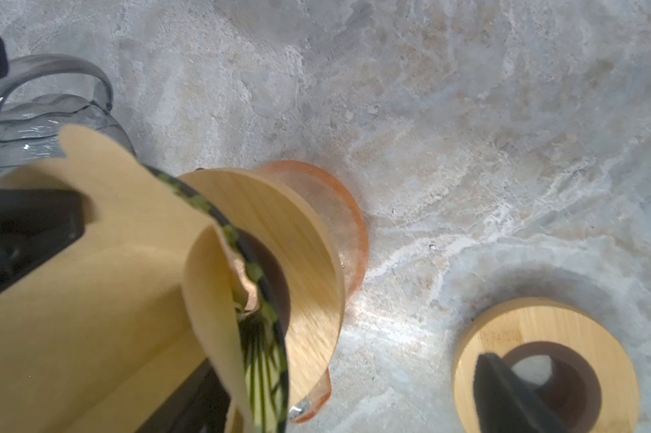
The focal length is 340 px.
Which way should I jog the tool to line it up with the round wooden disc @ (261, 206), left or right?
That's left.
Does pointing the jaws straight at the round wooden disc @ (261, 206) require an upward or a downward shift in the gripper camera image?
The gripper should go up.
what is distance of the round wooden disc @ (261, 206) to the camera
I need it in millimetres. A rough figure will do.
About 134 mm.
